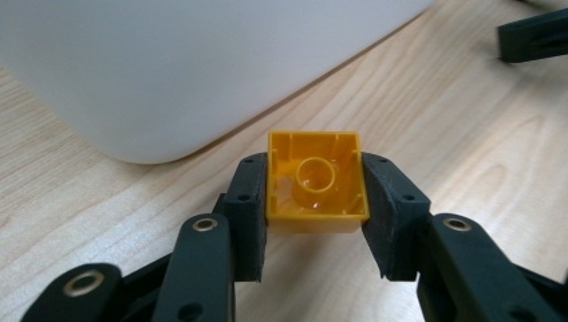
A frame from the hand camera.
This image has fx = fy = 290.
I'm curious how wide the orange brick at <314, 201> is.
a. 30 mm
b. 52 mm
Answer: a
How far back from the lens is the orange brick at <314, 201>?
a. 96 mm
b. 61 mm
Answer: a
